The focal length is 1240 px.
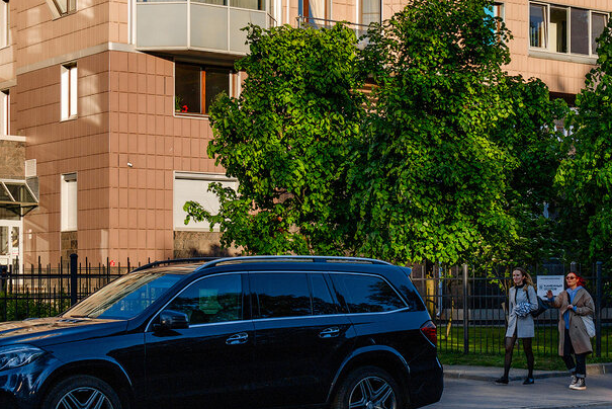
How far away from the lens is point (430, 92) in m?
23.3

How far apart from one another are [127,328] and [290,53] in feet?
50.0

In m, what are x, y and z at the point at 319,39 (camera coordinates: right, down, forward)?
(0.28, -3.56, 26.74)

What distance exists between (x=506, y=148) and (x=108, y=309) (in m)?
14.9

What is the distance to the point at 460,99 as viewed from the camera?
77.4ft

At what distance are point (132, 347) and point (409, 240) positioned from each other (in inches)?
478

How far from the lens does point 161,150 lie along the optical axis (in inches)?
1417

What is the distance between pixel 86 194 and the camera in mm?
35997

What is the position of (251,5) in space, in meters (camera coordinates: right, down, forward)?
(-1.59, -5.78, 35.95)

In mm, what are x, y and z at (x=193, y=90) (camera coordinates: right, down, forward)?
(-3318, -3372, 36818)

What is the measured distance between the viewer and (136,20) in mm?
35364

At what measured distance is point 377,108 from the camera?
24925 millimetres

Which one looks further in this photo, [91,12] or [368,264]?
[91,12]

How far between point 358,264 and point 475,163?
10653mm

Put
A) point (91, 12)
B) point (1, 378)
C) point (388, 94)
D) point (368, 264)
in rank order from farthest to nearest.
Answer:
point (91, 12), point (388, 94), point (368, 264), point (1, 378)

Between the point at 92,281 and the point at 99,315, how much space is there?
660 inches

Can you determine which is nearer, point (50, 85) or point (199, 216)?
point (199, 216)

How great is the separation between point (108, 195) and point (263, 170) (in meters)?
9.77

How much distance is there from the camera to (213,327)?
12285 millimetres

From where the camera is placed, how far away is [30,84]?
3911cm

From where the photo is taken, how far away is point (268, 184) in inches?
1039

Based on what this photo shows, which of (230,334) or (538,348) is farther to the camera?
(538,348)

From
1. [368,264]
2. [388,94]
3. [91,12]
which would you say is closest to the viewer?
[368,264]
